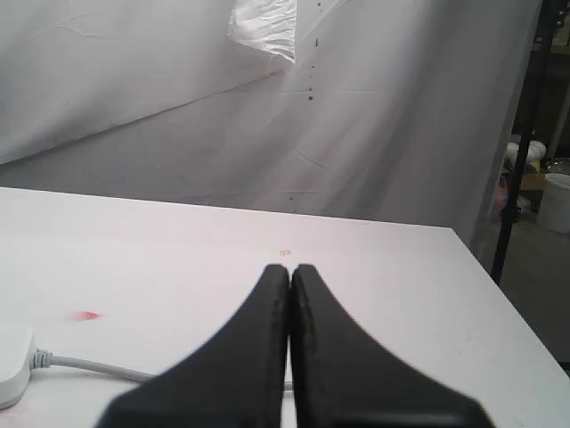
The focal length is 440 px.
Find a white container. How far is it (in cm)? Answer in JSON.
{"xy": [557, 201], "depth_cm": 245.6}
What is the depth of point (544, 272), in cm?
208.7
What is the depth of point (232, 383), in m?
0.061
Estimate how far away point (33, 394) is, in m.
0.346
